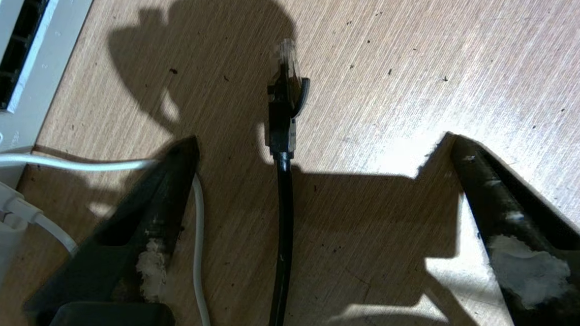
Would you say pixel [159, 195] is behind pixel [280, 257], depth-wise, from the camera's view? Reply YES or NO.
NO
Depth of pixel [457, 10] from the viewer in cm?
12.0 cm
How far into the scene is pixel [173, 223], counting from the camera in cm?
9.4 cm
I'm wondering how far pixel [159, 195] is from pixel [457, 10]. Report lengths in cm.
11.9 cm
Checking: how far is pixel [503, 148] from pixel [173, 223] in cm?
11.9 cm
